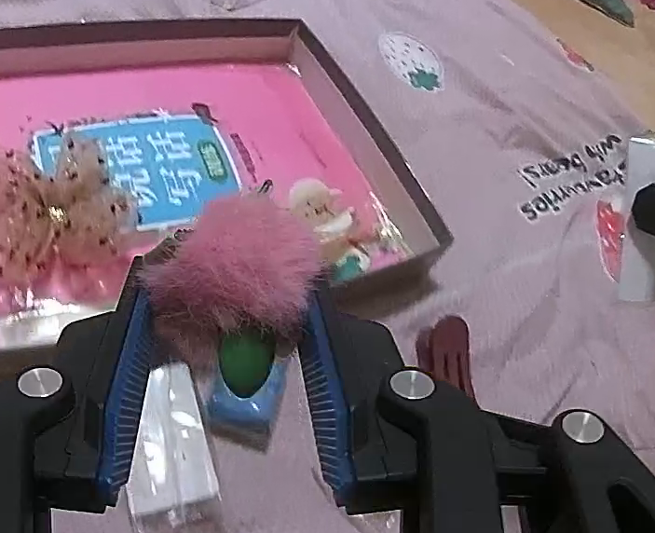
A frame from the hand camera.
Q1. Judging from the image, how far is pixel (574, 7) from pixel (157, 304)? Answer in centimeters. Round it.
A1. 95 centimeters

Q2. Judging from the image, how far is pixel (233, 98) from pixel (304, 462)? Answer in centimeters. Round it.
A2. 26 centimeters

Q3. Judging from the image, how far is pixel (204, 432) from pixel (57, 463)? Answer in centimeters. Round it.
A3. 19 centimeters

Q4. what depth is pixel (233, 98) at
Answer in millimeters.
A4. 403 millimeters

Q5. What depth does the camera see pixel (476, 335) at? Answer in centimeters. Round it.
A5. 36 centimeters

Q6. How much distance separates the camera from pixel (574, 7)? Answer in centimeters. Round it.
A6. 83 centimeters

